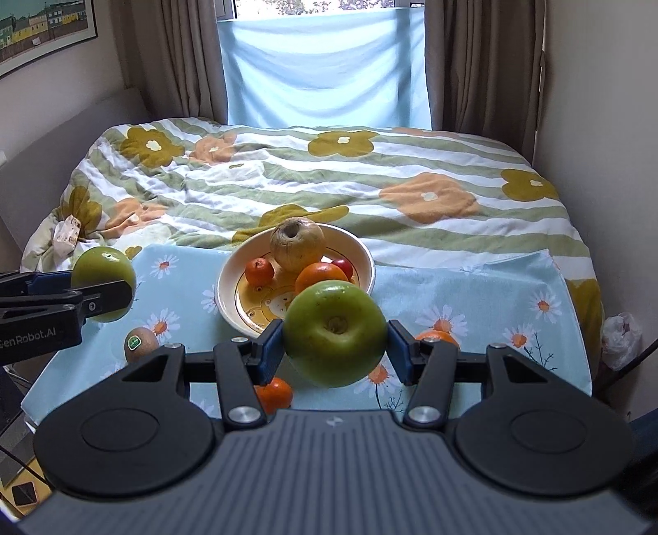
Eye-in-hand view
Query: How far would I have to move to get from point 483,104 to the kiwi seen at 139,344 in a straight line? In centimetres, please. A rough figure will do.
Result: It's about 153 centimeters.
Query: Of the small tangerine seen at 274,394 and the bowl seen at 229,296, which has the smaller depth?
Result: The small tangerine, I think.
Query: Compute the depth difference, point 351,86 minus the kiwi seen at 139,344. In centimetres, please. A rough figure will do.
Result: Depth difference is 111 centimeters.
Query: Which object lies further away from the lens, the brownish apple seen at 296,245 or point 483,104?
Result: Probably point 483,104.
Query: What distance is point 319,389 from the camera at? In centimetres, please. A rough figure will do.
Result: Looks like 29 centimeters.
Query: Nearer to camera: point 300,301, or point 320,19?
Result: The closer one is point 300,301.
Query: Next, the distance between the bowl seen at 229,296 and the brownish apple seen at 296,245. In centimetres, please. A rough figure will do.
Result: Around 11 centimeters, point to point.
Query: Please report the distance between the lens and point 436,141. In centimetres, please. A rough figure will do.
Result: Looks like 111 centimeters.
